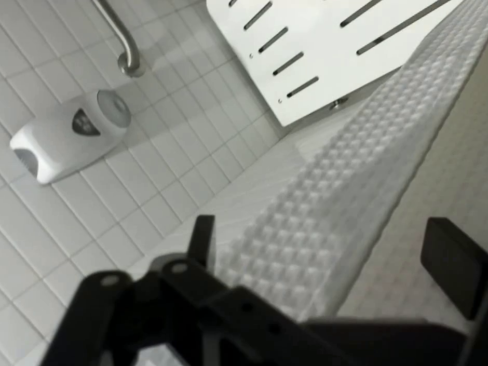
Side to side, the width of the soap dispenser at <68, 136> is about 5.7 inches.
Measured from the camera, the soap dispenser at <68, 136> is 34.1 inches away.
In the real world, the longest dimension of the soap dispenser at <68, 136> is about 10.8 inches.
